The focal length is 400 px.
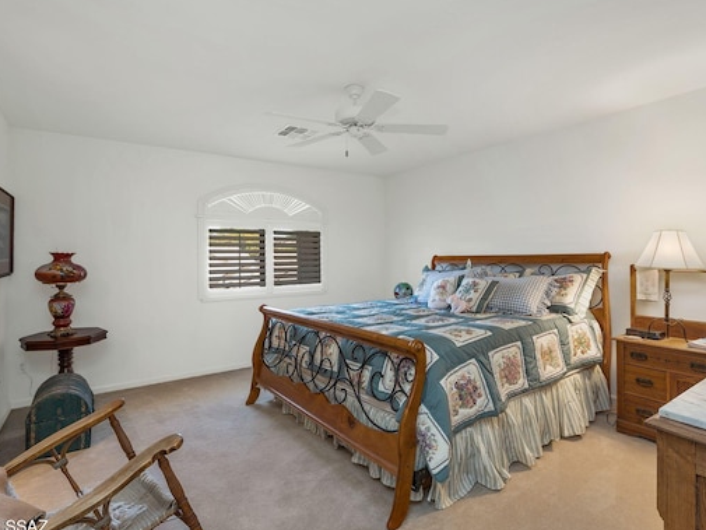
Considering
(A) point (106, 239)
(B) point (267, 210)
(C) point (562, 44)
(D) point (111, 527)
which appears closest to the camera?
(D) point (111, 527)

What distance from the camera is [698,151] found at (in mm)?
2902

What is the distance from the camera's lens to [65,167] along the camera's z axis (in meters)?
4.12

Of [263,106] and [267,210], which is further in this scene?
[267,210]

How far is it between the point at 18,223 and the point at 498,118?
4.63 metres

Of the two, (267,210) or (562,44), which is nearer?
(562,44)

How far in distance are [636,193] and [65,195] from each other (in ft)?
17.7

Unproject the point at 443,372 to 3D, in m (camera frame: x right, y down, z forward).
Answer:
(0.52, 0.60, 2.21)

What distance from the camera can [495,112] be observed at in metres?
3.39

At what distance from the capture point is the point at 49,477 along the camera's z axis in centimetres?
273

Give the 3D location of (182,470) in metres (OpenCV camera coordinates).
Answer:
(-1.12, 1.36, 2.72)

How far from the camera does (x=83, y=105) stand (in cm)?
334

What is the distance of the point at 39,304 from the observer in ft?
13.2

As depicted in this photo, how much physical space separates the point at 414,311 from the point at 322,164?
260 centimetres

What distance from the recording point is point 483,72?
2.63m

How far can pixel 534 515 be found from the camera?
210 cm

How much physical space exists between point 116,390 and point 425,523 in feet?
12.0

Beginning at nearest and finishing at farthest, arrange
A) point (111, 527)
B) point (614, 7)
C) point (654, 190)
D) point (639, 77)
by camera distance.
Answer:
point (111, 527), point (614, 7), point (639, 77), point (654, 190)

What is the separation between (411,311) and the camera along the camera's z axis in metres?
3.74

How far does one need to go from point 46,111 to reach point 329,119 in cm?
238

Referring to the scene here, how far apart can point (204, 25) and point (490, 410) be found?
2.73 metres

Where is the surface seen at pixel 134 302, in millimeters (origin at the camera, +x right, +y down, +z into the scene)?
(-2372, 406, 4469)

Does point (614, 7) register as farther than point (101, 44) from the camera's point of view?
No
